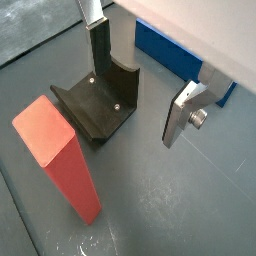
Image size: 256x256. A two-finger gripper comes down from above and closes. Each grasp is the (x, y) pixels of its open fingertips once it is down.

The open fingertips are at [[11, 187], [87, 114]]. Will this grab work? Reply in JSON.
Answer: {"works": true}

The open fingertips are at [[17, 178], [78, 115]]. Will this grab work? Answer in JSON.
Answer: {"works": true}

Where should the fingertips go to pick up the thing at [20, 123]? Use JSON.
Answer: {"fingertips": [[31, 182], [81, 129]]}

